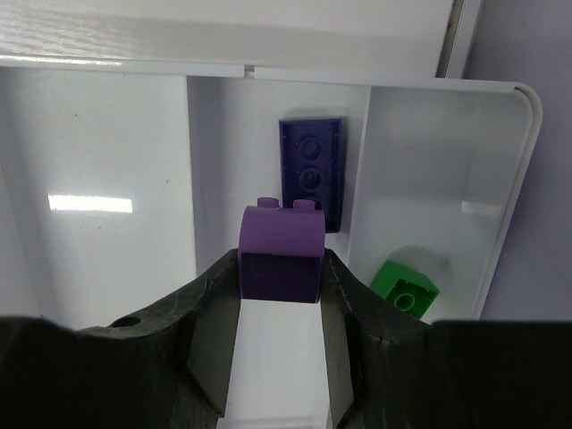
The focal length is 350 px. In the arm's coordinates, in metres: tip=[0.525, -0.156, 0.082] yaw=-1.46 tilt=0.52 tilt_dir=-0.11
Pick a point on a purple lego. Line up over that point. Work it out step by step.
Purple lego: pixel (281, 241)
Going straight down, the gripper lands at: (280, 256)
Gap right in the picture ≈ -0.001 m
Gap up in the picture ≈ 0.012 m
Picture right, in the arm's axes = (cos(yaw), sin(yaw)) = (cos(-1.46), sin(-1.46)) = (0.111, -0.994)
Picture up, in the arm's axes = (-sin(yaw), cos(yaw)) = (0.994, 0.111)
Move = gap right × picture right + gap up × picture up = -0.001 × (0.111, -0.994) + 0.012 × (0.994, 0.111) = (0.012, 0.002) m
Target = tip + move = (0.525, -0.156) + (0.012, 0.002) = (0.537, -0.154) m
Distance to move = √(0.012² + 0.002²) = 0.012 m
Lined up before moving (within 0.02 m)? 0.012 < 0.02, so yes
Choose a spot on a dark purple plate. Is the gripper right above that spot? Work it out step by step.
Dark purple plate: pixel (311, 172)
Going straight down, the gripper lands at: (280, 256)
Gap right in the picture ≈ 0.020 m
Gap up in the picture ≈ 0.024 m
Picture right, in the arm's axes = (cos(yaw), sin(yaw)) = (cos(-1.46), sin(-1.46)) = (0.111, -0.994)
Picture up, in the arm's axes = (-sin(yaw), cos(yaw)) = (0.994, 0.111)
Move = gap right × picture right + gap up × picture up = 0.020 × (0.111, -0.994) + 0.024 × (0.994, 0.111) = (0.026, -0.017) m
Target = tip + move = (0.525, -0.156) + (0.026, -0.017) = (0.551, -0.173) m
Distance to move = √(0.026² + (-0.017)²) = 0.031 m
Lined up (within 0.02 m)? 0.031 ≥ 0.02, so no
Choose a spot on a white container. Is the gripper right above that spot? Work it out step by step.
White container: pixel (526, 107)
Going straight down, the gripper lands at: (280, 256)
Gap right in the picture ≈ 0.117 m
Gap up in the picture ≈ 0.057 m
Picture right, in the arm's axes = (cos(yaw), sin(yaw)) = (cos(-1.46), sin(-1.46)) = (0.111, -0.994)
Picture up, in the arm's axes = (-sin(yaw), cos(yaw)) = (0.994, 0.111)
Move = gap right × picture right + gap up × picture up = 0.117 × (0.111, -0.994) + 0.057 × (0.994, 0.111) = (0.070, -0.110) m
Target = tip + move = (0.525, -0.156) + (0.070, -0.110) = (0.595, -0.266) m
Distance to move = √(0.070² + (-0.110)²) = 0.130 m
Lined up (within 0.02 m)? 0.130 ≥ 0.02, so no
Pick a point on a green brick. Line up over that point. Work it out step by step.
Green brick: pixel (403, 290)
Going straight down, the gripper lands at: (280, 256)
Gap right in the picture ≈ 0.077 m
Gap up in the picture ≈ -0.052 m
Picture right, in the arm's axes = (cos(yaw), sin(yaw)) = (cos(-1.46), sin(-1.46)) = (0.111, -0.994)
Picture up, in the arm's axes = (-sin(yaw), cos(yaw)) = (0.994, 0.111)
Move = gap right × picture right + gap up × picture up = 0.077 × (0.111, -0.994) + (-0.052) × (0.994, 0.111) = (-0.043, -0.082) m
Target = tip + move = (0.525, -0.156) + (-0.043, -0.082) = (0.482, -0.238) m
Distance to move = √((-0.043)² + (-0.082)²) = 0.093 m
Lined up before moving (within 0.02 m)? 0.093 ≥ 0.02, so no
